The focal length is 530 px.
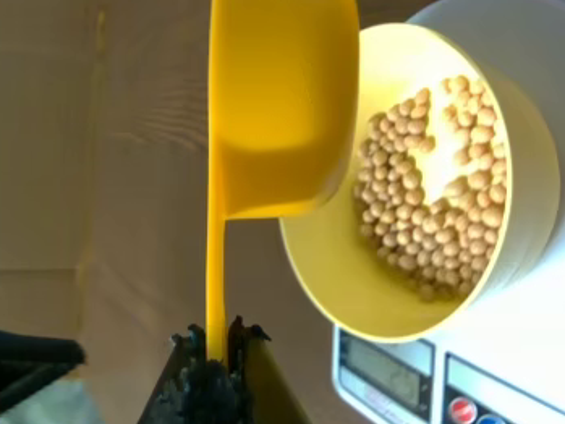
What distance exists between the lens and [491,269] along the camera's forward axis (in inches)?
6.46

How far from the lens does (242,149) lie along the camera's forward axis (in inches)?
3.96

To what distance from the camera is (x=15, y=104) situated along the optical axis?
818 millimetres

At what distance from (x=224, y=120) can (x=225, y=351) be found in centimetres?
4.2

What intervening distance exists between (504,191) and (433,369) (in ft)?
0.326

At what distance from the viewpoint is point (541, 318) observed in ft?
0.698

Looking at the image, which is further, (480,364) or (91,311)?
(91,311)

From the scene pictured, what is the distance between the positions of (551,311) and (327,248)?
0.090m

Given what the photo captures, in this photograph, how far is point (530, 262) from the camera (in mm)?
194

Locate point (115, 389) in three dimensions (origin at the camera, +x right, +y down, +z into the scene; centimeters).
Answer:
(-24.3, 25.8, 74.6)

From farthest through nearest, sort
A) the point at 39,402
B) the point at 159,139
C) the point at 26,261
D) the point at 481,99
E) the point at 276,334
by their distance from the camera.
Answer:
1. the point at 39,402
2. the point at 26,261
3. the point at 159,139
4. the point at 276,334
5. the point at 481,99

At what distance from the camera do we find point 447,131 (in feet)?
0.744

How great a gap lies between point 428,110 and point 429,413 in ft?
0.469

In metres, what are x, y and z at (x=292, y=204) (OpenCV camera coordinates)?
(0.002, -0.002, 0.107)

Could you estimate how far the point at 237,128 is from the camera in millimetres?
100

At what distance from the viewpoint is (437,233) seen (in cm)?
22.7

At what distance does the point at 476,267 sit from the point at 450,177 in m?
0.038

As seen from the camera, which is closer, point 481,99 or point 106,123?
point 481,99

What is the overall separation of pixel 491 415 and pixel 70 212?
0.819m

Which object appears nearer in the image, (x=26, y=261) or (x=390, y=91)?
(x=390, y=91)

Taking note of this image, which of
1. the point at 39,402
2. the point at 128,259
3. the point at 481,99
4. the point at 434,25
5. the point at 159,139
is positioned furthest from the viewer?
the point at 39,402

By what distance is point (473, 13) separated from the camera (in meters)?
0.221

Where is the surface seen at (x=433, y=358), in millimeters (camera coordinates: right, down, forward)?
(69, 68, 261)
